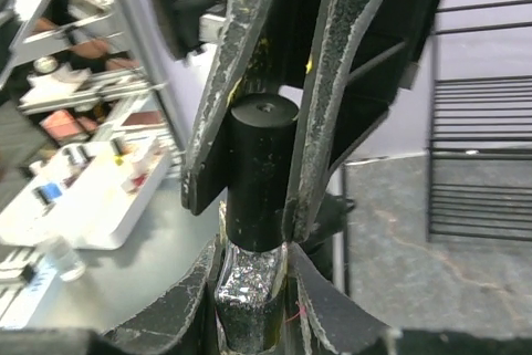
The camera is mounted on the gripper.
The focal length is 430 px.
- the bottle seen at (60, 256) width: 42 mm
